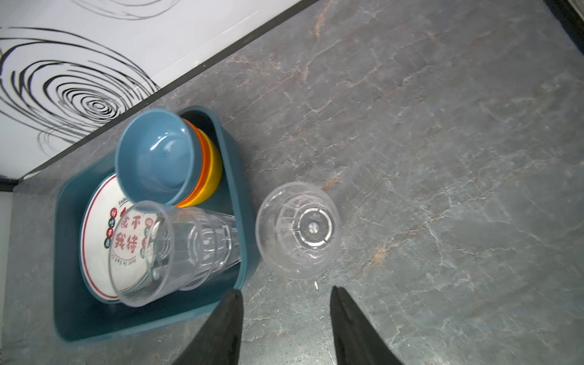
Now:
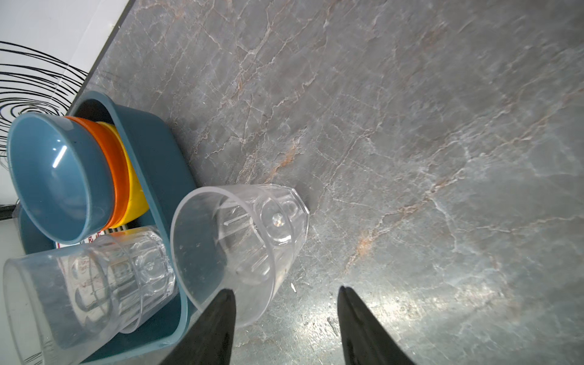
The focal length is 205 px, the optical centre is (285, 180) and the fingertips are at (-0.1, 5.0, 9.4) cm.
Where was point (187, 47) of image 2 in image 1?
[264, 95]
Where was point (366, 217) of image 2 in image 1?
[382, 234]
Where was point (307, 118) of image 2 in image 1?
[348, 160]
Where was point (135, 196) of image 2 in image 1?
[208, 185]
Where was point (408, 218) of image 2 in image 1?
[411, 238]
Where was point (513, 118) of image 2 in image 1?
[476, 185]
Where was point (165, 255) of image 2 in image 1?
[228, 235]
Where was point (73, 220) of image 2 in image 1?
[150, 193]
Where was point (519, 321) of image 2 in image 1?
[481, 319]
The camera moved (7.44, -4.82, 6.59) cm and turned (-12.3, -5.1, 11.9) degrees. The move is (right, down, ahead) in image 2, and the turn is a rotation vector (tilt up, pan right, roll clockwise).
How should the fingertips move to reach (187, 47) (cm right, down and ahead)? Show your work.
Match in image 1: (264, 95)
Lens distortion: small
Corrected for the turn = (264, 95) rotated by (12.3, 5.1, -11.9) degrees = (257, 44)
Shift in x = 257 - 187 = 70 px
Pixels from centre = 257 - 285 = -28 px
Depth = (focal length × move right - pixels from centre × move ahead) / shift = (205 × 7.44 - (-28) × 6.59) / 70 = (1525.2 - (-184.52)) / 70 = 1709.72 / 70 = 24.4 cm
Right of the camera ≈ -11.6 cm
Down from the camera ≈ -14.9 cm
From the fingertips = (right, down, depth) - fingertips = (-11.6, -14.9, 24.4) - (-0.1, 5.0, 9.4) = (-11.5, -19.9, 15.0) cm
Is that point where the fingertips would close? no
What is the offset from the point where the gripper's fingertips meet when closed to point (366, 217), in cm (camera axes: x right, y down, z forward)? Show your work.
Match in image 1: (382, 234)
Lens distortion: small
Corrected for the turn = (382, 234) rotated by (12.3, 5.1, -11.9) degrees = (408, 167)
Shift in y = 167 - 217 = -50 px
Pixels from centre = 167 - 180 = -13 px
Depth = (focal length × move down - pixels from centre × move ahead) / shift = (205 × (-4.82) - (-13) × 6.59) / (-50) = (-988.1 - (-85.67)) / (-50) = -902.43 / (-50) = 18.0 cm
Right of the camera ≈ 7.1 cm
Down from the camera ≈ 3.0 cm
From the fingertips = (right, down, depth) - fingertips = (7.1, 3.0, 18.0) - (-0.1, 5.0, 9.4) = (7.2, -2.0, 8.6) cm
Is that point where the fingertips would close? no
